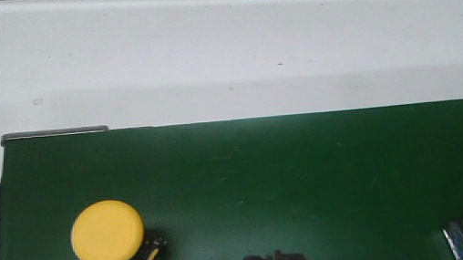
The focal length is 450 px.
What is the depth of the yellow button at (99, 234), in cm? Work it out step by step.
True size ≈ 4.1 cm
Edges: (71, 234), (143, 234)
Size in pixels = 143 − 71 = 72 px
Depth = focal length × true size ÷ size in pixels = 450 × 4.1 ÷ 72 = 25.6 cm
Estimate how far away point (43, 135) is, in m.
0.335
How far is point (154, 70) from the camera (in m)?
0.436
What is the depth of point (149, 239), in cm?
30.8
